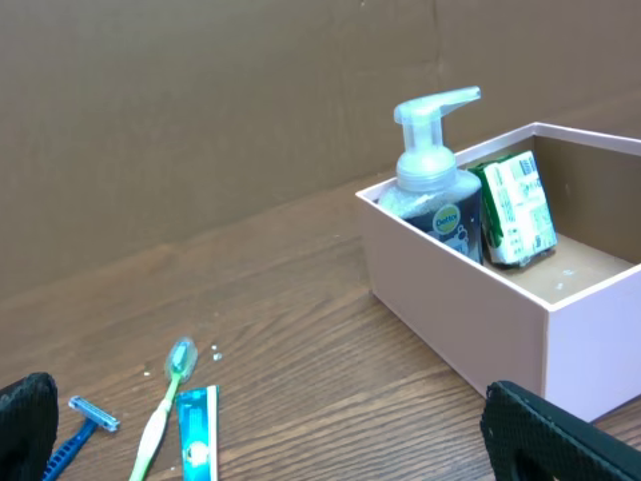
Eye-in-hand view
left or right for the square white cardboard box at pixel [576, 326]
Right
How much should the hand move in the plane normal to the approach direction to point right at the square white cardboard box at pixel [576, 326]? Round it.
Right by 14 centimeters / down by 5 centimeters
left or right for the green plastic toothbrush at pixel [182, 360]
Left
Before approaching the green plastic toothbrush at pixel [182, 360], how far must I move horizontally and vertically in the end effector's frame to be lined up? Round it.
Left by 8 centimeters / down by 18 centimeters
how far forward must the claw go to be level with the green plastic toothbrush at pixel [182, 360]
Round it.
21 centimeters
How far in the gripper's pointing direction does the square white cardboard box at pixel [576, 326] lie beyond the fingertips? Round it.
9 centimeters
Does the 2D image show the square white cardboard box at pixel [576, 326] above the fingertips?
Yes
